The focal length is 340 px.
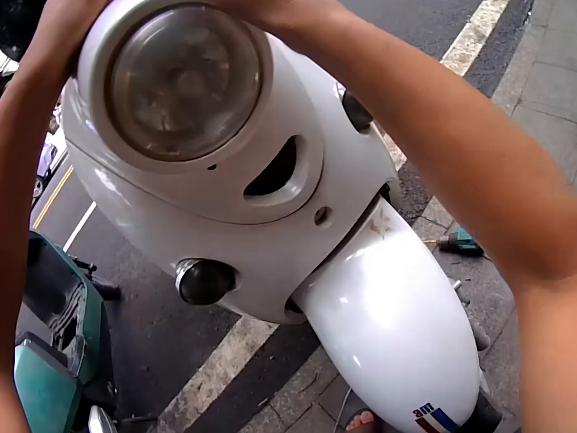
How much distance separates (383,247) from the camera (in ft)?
1.351

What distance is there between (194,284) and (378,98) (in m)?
0.290

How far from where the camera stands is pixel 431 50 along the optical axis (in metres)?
1.318

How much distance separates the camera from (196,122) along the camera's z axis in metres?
0.273

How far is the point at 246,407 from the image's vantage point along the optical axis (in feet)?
3.082

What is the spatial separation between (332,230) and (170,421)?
1.114 meters

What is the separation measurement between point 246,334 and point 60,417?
2.204 feet

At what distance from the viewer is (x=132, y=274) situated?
170.4cm

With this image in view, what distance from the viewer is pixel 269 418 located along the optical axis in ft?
2.885

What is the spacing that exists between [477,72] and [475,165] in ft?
4.143

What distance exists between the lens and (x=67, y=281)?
4.166 feet

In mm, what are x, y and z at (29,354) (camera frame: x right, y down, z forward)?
(-797, 420, 756)

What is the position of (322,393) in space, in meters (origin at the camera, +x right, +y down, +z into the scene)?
(0.096, 0.492, 0.852)

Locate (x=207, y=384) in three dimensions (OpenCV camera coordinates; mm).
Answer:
(-278, 584, 1057)

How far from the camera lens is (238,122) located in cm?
28.8

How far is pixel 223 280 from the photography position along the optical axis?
1.272ft
